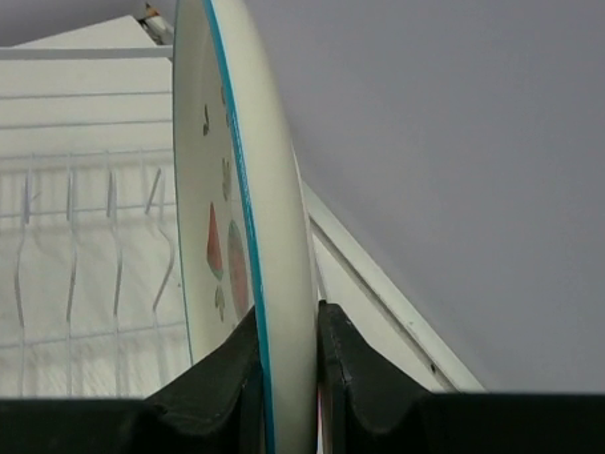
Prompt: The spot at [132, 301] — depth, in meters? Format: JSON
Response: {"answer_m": 0.402}

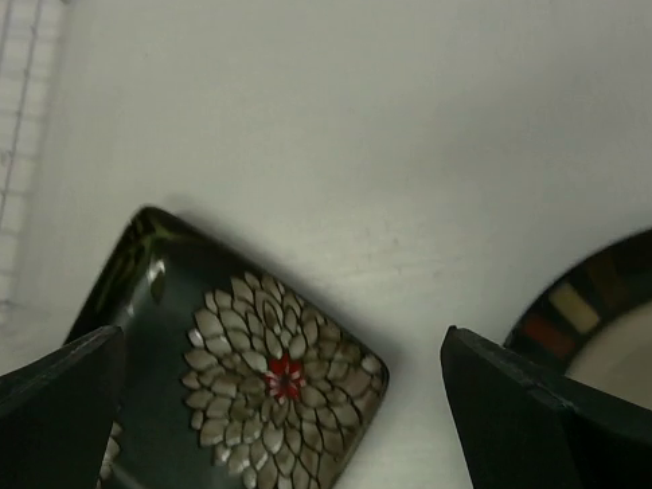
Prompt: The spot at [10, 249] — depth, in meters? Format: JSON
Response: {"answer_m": 0.384}

